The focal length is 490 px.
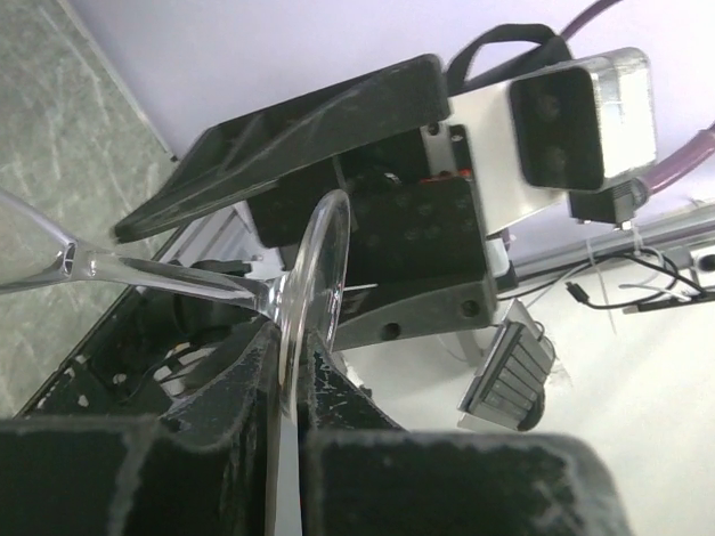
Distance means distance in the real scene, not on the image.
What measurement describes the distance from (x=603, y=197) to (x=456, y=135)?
0.189ft

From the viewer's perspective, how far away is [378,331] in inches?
7.77

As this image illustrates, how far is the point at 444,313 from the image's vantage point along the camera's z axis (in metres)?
0.201

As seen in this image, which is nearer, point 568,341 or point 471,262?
point 471,262

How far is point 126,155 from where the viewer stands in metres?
0.615

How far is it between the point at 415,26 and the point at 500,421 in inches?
22.25

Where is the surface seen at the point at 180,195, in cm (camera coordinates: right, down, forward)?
(-5.9, -2.4, 15.9)

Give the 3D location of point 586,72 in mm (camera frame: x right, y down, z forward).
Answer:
(71, -61, 160)

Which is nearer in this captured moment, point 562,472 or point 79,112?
point 562,472

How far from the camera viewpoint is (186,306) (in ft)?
1.640

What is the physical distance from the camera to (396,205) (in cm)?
20.3

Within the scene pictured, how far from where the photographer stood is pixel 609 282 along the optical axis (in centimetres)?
71.0

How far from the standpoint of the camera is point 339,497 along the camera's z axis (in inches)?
1.21

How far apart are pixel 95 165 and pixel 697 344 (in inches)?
45.25

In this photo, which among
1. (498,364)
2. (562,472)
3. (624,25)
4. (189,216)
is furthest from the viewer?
(498,364)

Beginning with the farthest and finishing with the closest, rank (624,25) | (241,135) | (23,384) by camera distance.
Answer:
(624,25) → (23,384) → (241,135)

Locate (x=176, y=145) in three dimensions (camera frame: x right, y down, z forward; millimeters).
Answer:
(-286, -193, 753)

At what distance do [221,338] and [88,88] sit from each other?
37.0 cm

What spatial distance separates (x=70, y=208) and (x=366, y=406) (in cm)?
54.0

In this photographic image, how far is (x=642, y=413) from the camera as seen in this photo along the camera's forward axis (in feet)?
3.871

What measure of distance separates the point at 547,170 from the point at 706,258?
0.625m

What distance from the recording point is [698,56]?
58.9cm
